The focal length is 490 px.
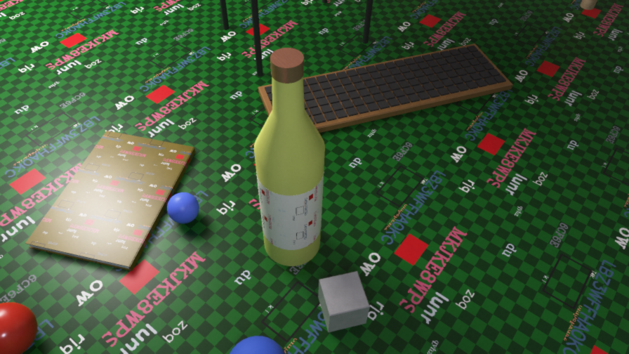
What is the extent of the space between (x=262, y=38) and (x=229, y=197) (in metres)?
0.40

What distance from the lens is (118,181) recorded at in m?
0.71

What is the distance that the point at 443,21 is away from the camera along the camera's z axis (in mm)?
1022

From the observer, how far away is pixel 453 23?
1018mm

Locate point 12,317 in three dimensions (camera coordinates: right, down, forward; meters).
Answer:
(-0.329, 0.153, 0.534)

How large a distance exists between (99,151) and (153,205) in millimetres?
146

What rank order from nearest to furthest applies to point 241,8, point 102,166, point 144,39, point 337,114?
point 102,166
point 337,114
point 144,39
point 241,8

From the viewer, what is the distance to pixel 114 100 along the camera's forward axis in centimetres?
84.5

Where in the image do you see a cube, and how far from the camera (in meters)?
(342, 301), 0.560 meters

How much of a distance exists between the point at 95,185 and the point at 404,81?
0.53 meters

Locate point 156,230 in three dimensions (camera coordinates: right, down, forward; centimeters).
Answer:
(-21.8, 7.4, 67.4)

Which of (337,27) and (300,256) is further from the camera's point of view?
(337,27)

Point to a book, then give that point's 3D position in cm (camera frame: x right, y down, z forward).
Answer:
(114,201), at (-28.2, 3.4, 69.0)

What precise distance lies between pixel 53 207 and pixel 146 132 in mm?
185

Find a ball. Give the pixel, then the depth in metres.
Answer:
(182, 208), 0.652 metres

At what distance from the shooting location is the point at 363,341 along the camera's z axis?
1.899ft

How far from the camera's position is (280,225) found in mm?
573

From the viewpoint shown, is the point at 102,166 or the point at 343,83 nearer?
the point at 102,166

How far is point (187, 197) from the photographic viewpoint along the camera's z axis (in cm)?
66.1

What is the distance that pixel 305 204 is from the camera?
0.55 m

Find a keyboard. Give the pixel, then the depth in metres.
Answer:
(396, 87), 0.855 metres
